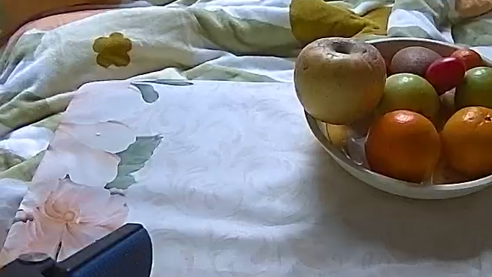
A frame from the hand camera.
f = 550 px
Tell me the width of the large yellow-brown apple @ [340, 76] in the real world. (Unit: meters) 0.066
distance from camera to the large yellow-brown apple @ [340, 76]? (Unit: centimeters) 39.4
